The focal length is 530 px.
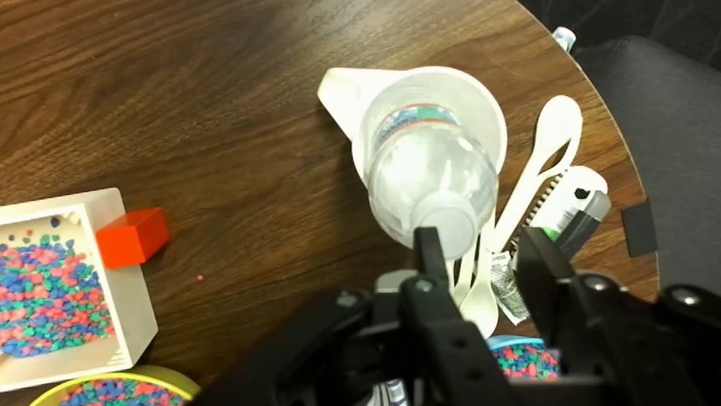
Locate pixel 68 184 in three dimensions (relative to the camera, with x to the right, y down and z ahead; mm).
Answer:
(-239, -15, 447)

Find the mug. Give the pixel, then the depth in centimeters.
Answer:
(353,97), 34.6 centimeters

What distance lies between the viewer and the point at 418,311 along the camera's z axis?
0.380 ft

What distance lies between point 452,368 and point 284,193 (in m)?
0.376

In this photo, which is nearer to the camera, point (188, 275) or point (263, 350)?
point (263, 350)

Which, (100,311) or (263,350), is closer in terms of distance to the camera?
(263,350)

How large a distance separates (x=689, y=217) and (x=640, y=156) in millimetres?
196

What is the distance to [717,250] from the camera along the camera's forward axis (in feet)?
4.049

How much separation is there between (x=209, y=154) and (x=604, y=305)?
380 mm

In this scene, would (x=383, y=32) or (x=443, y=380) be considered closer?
(x=443, y=380)

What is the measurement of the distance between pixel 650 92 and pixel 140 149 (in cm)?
110.8

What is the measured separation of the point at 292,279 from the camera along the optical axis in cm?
47.6

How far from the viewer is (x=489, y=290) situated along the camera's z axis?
0.474 meters

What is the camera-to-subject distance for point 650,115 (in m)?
1.161

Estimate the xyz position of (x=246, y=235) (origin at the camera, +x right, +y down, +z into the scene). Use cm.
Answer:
(-9.8, 2.8, 46.4)

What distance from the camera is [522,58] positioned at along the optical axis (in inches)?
17.22

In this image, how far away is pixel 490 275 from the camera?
471 mm

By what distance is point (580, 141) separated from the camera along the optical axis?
454mm
